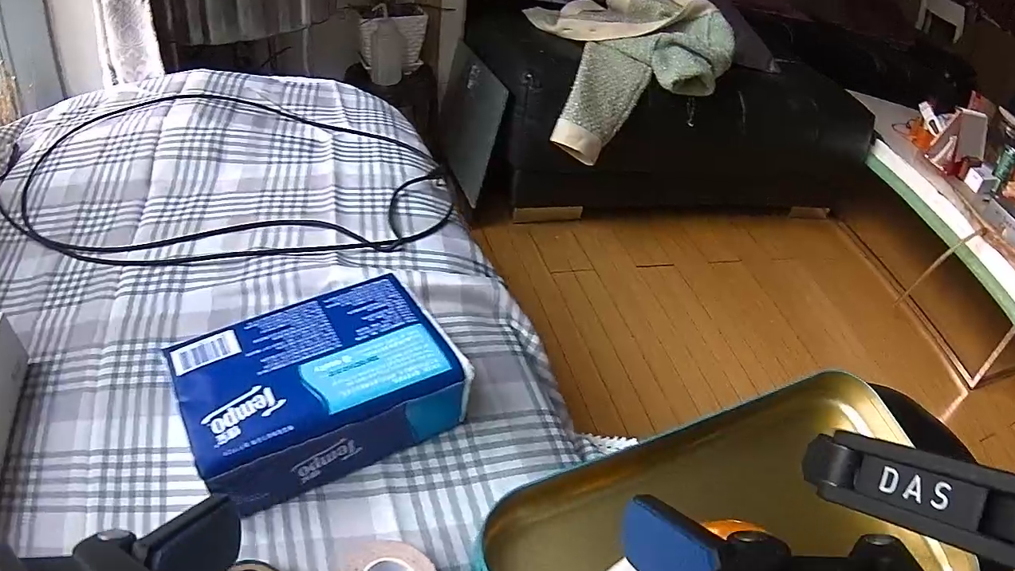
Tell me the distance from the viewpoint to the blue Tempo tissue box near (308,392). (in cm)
31.0
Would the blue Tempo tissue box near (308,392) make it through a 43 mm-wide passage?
No
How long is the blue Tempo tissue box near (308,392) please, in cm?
15.4
